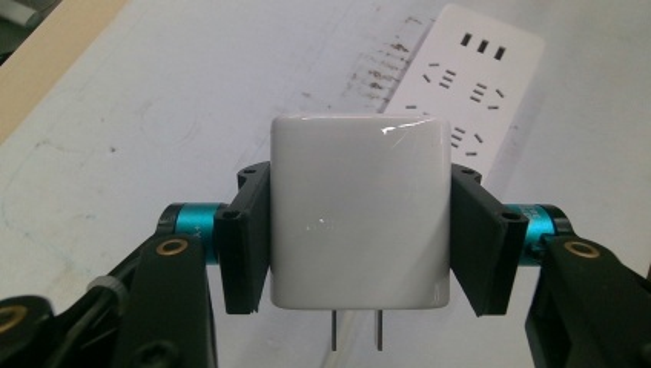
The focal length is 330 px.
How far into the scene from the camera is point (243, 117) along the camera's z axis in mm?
288

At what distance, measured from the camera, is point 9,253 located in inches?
10.37

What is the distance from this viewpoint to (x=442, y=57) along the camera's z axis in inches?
10.28

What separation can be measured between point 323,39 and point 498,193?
202mm

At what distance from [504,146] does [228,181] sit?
0.225 meters

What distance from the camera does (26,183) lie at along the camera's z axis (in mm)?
281

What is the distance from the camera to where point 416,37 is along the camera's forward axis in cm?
30.1

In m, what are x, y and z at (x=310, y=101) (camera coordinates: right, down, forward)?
(-0.013, -0.071, 0.288)

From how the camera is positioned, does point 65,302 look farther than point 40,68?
No

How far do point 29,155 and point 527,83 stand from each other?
0.416 metres

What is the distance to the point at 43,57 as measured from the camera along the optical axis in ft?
1.049

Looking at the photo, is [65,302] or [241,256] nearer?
[241,256]

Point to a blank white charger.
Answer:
(358, 210)

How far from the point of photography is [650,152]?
26.0 centimetres

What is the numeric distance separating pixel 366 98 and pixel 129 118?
20.9 centimetres

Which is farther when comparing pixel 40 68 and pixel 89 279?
pixel 40 68

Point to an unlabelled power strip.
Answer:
(469, 85)

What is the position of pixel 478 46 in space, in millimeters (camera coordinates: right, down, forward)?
(121, -109, 262)

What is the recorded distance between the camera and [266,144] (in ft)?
0.913
